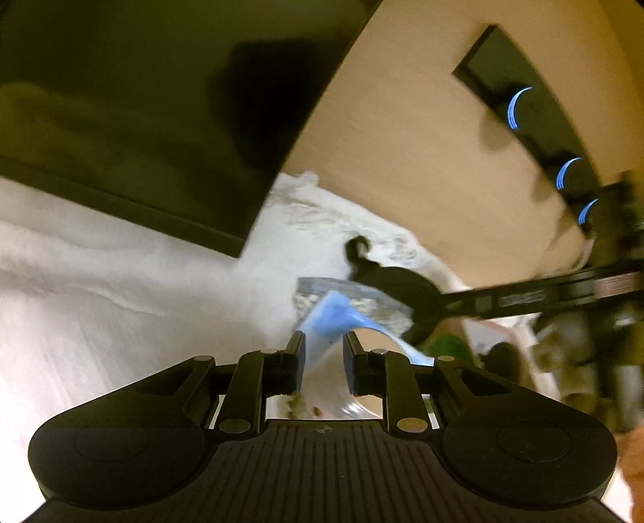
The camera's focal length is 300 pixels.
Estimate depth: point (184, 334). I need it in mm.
196 mm or so.
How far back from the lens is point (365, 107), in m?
Its depth is about 0.240 m.
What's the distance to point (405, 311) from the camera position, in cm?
Its depth is about 30.1 cm.
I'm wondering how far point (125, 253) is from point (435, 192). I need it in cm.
About 33.0 cm, straight-line.
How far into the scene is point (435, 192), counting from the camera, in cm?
Depth: 33.1 cm.
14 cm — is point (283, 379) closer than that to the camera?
yes
